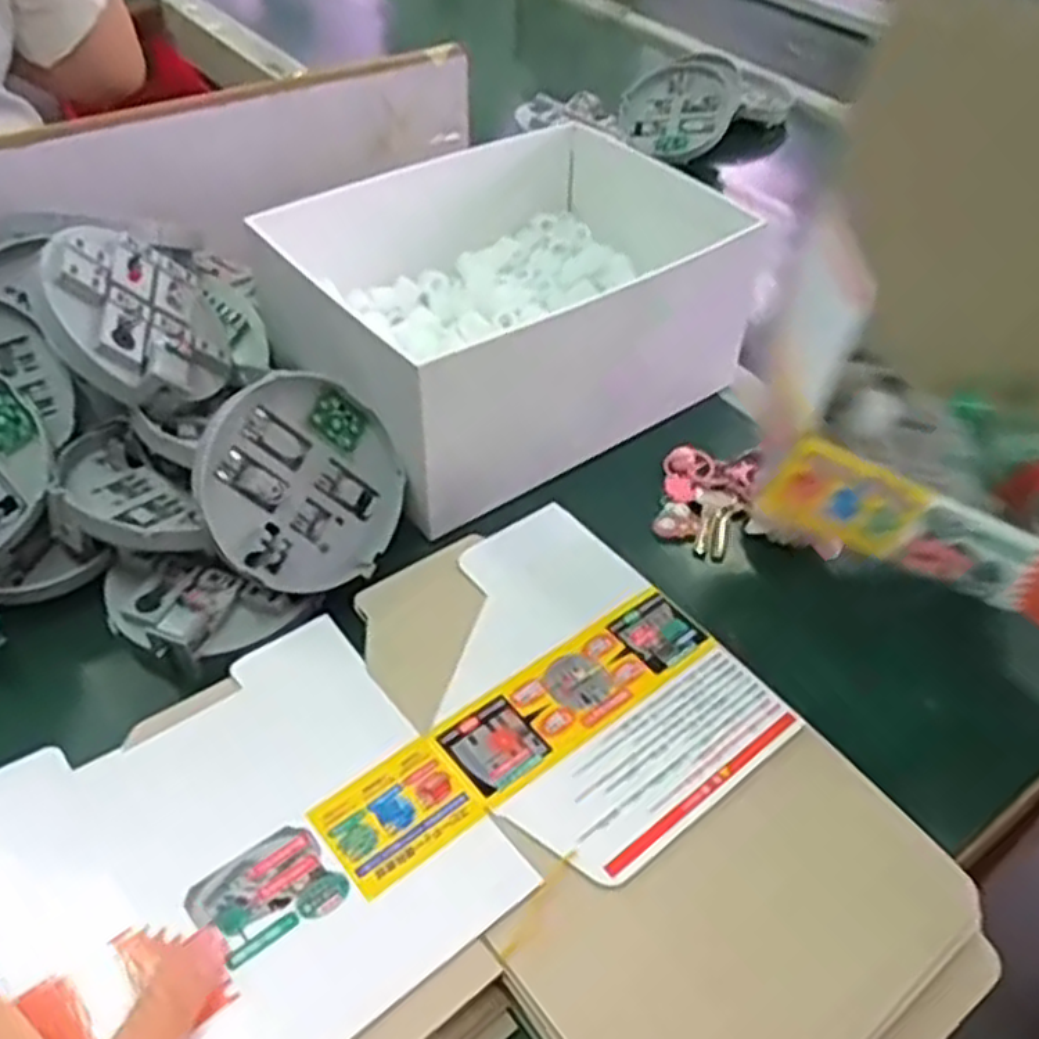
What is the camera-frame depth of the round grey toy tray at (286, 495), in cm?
46.7
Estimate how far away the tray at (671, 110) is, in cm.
89.4
